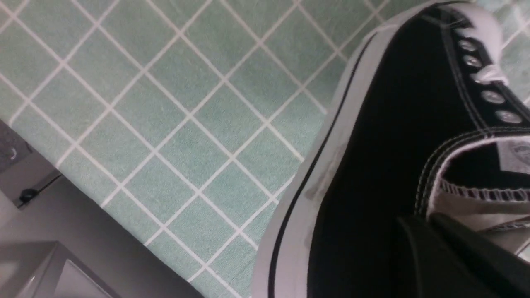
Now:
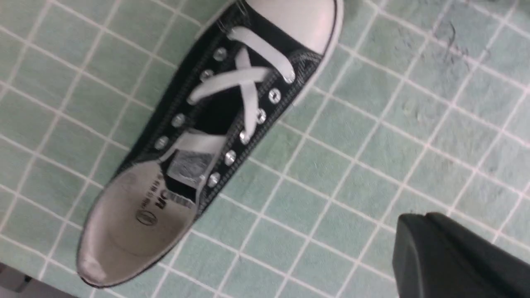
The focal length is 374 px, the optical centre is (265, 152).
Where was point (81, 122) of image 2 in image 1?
[200, 56]
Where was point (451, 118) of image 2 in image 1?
out of view
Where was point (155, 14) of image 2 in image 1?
out of view
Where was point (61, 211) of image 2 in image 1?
[150, 139]
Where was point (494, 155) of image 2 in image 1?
out of view
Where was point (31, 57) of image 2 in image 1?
out of view
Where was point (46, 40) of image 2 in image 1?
out of view
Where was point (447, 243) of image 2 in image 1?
on the gripper
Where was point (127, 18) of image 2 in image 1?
out of view
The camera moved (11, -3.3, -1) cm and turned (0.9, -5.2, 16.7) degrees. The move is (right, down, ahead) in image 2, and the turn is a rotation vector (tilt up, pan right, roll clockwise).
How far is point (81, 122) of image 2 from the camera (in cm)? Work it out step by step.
Same point in image 1: (200, 56)
Lens distortion: small
With the camera's turn undone = (200, 56) rotated by (-0.9, 5.2, -16.7) degrees = (211, 81)
Parallax in x = 211 - 81 = 130 px
Pixels from centre = 211 - 265 = -54 px
Depth = (focal length · move right - pixels from centre · move ahead) / parallax = (374 · 11 - (-54) · (-1)) / 130 = (4114 - 54) / 130 = 4060 / 130 = 31.2 cm
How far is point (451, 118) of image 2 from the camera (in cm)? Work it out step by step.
Same point in image 1: out of view, so can't triangulate
Depth ≈ 30.9 cm
